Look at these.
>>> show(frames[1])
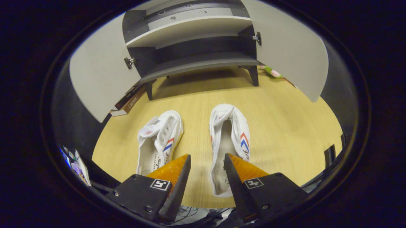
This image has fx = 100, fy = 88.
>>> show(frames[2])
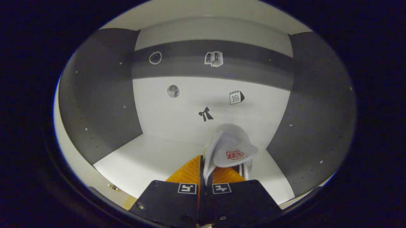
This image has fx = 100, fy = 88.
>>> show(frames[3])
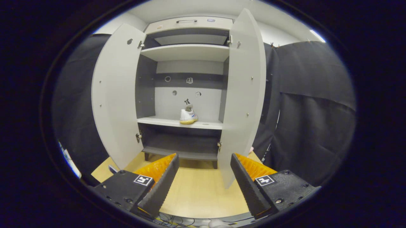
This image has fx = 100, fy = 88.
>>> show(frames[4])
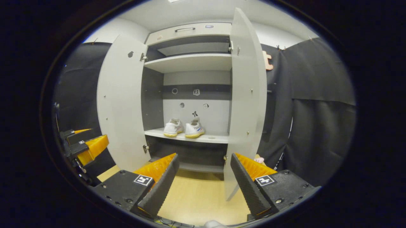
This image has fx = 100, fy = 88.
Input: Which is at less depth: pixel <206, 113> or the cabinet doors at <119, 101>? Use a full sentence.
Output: Pixel <206, 113> and the cabinet doors at <119, 101> differ in depth, and the closer of them is the cabinet doors at <119, 101>.
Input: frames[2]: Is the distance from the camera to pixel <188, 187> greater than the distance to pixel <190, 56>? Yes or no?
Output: No
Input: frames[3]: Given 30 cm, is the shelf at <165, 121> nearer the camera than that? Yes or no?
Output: No
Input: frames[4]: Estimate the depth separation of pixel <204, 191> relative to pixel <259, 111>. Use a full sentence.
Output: The camera's distance to pixel <204, 191> is greater than its distance to pixel <259, 111> by 25.4 cm.
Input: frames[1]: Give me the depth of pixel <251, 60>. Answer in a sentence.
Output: The distance from the camera to pixel <251, 60> comes out to 27.2 cm.
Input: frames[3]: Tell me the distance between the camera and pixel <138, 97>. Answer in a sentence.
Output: The distance from the camera to pixel <138, 97> comes out to 48.3 cm.
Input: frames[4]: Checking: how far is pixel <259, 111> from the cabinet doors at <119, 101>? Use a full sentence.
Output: The cabinet doors at <119, 101> lie at a distance from pixel <259, 111> of about 49.7 cm.
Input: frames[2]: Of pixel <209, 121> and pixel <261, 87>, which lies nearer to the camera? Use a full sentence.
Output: Between pixel <209, 121> and pixel <261, 87>, the one that comes first in depth is pixel <261, 87>.
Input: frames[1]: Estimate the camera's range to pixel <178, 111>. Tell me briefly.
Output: Along the camera's viewing axis, pixel <178, 111> is 33.5 cm out.
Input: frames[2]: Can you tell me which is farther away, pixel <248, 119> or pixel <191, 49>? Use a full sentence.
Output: Of pixel <248, 119> and pixel <191, 49>, the camera is farther from pixel <248, 119>.
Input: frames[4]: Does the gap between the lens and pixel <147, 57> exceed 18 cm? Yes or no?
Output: Yes
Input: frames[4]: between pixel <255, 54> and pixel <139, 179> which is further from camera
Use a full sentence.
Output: Comparing pixel <255, 54> with pixel <139, 179>, the object at greater depth is pixel <255, 54>.
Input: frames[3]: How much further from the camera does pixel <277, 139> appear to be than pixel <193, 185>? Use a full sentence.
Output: Pixel <277, 139> is farther from the camera than pixel <193, 185> by 55.6 cm.
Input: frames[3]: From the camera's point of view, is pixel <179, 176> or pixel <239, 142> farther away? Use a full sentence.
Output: Depth comparison of pixel <239, 142> and pixel <179, 176>: the farther is pixel <179, 176>.
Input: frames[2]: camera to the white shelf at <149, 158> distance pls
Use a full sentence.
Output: The camera sees the white shelf at <149, 158> at a depth of 23.1 cm.
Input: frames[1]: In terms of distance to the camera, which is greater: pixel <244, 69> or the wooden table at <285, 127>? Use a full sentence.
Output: Comparing pixel <244, 69> with the wooden table at <285, 127>, the object at greater depth is pixel <244, 69>.
